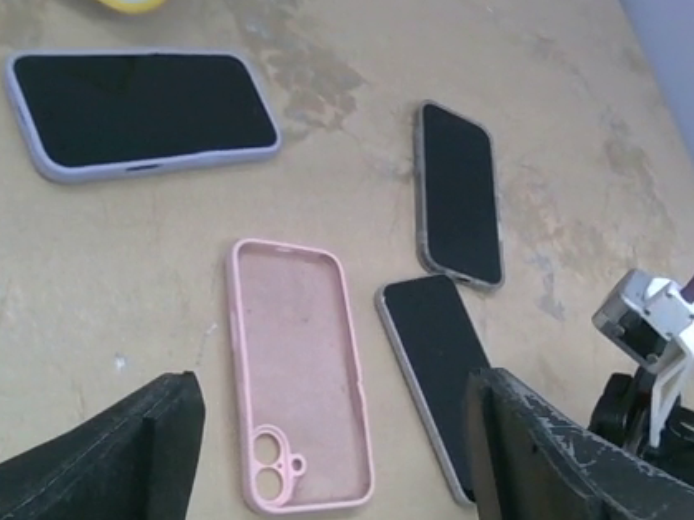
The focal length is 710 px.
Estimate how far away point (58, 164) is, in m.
0.354
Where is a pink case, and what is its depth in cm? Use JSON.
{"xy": [302, 375], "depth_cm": 40.2}
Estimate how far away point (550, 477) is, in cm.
9.2
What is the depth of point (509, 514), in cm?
11.7
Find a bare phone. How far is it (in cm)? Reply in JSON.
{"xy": [436, 375], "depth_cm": 45.4}
